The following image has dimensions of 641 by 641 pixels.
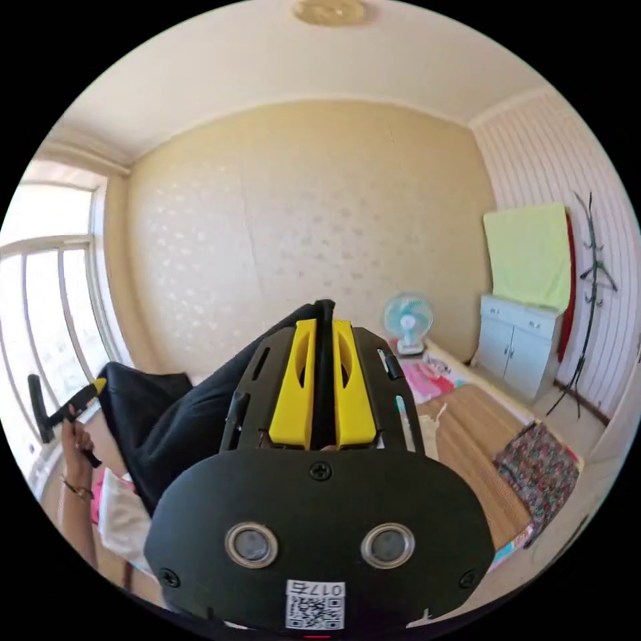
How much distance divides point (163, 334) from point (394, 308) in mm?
2001

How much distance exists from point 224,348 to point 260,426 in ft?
5.398

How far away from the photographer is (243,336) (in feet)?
4.817

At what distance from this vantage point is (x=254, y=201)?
3.822 ft

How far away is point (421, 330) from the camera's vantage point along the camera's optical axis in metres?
1.263

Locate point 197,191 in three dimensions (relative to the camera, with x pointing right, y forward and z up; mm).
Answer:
(-1008, 1084, 1097)

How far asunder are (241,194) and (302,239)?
61.0 centimetres

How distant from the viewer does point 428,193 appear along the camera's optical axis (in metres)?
1.193

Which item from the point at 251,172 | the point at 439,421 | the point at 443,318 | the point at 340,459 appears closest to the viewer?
the point at 340,459

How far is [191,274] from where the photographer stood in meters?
1.281

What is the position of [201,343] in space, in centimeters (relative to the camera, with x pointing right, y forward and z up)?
(-105.0, 145.0, -15.0)

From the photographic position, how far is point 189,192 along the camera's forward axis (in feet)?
3.532

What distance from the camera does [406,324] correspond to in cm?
124.6

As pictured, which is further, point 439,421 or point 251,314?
point 251,314

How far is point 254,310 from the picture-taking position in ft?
4.657

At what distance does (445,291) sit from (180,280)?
91.17 inches

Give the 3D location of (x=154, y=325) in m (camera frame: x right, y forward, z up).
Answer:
(-1.571, 1.349, 0.009)

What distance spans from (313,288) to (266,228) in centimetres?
57.3

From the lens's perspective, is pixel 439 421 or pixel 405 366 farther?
pixel 405 366

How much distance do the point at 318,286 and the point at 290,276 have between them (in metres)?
0.231

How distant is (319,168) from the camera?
1117 mm

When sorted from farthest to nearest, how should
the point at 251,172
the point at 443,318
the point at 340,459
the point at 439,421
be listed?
the point at 443,318 > the point at 251,172 > the point at 439,421 > the point at 340,459
